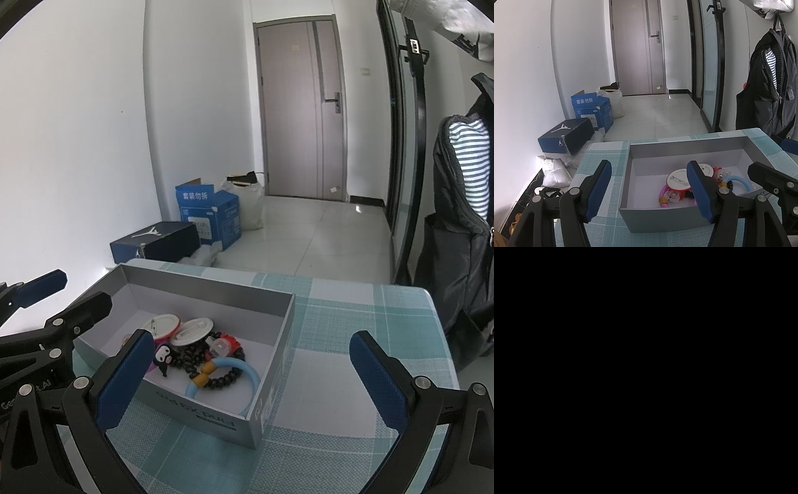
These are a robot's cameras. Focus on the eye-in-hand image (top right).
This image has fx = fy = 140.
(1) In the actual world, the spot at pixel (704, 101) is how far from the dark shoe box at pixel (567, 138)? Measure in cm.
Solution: The straight-line distance between the spot at pixel (704, 101) and the dark shoe box at pixel (567, 138) is 121.4cm.
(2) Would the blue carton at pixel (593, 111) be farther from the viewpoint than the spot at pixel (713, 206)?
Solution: Yes
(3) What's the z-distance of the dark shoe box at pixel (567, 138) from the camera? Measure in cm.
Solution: The z-distance from the camera to the dark shoe box at pixel (567, 138) is 69.2cm.
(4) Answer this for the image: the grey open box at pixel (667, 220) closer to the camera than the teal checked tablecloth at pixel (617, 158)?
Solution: Yes
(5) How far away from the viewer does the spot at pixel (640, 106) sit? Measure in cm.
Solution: The distance between the lens and the spot at pixel (640, 106) is 181.6cm.
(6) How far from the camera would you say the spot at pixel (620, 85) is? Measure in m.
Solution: The estimated depth of the spot at pixel (620, 85) from the camera is 2.331m.
